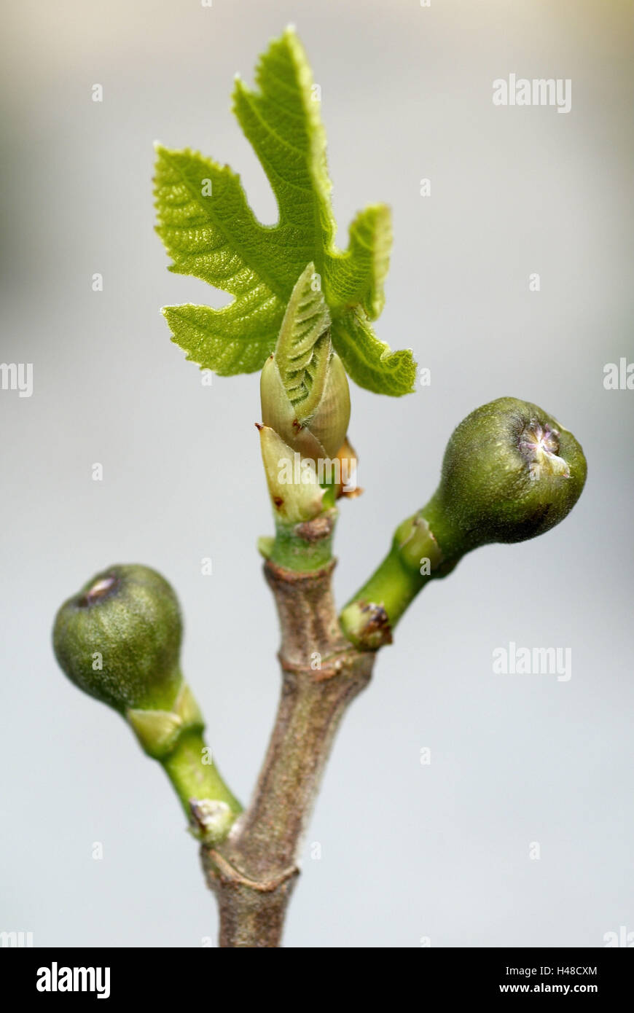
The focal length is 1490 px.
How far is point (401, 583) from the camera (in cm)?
19.2
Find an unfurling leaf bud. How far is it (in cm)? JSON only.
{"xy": [307, 377], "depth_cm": 17.6}
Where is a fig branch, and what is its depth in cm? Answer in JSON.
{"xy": [308, 483], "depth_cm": 18.1}
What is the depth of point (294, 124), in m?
0.16
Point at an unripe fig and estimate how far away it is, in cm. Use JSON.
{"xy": [506, 476], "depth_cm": 18.4}
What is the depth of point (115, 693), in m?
0.20
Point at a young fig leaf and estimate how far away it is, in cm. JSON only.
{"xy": [280, 247], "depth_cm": 17.9}
